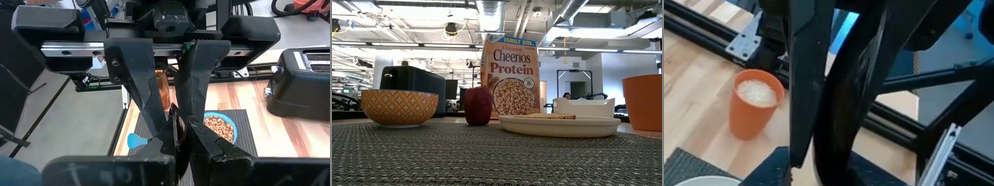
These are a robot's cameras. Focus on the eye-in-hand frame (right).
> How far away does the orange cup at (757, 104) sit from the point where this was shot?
about 46 cm
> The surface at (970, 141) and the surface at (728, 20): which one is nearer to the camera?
the surface at (728, 20)
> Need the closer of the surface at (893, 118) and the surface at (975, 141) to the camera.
the surface at (893, 118)
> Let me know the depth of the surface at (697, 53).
about 60 cm
